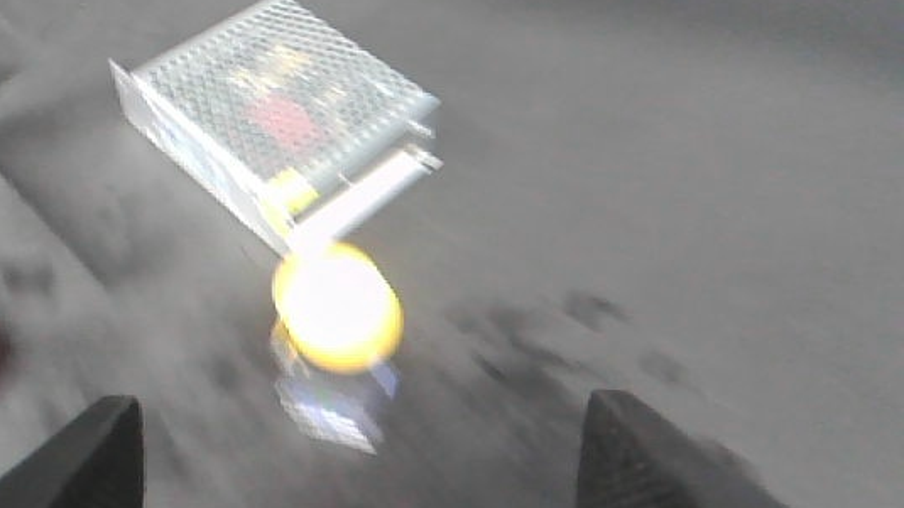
<question>how far is the hand from the yellow-capped push-button @ (338, 313) at the finger tips</question>
<answer>0.161 m.</answer>
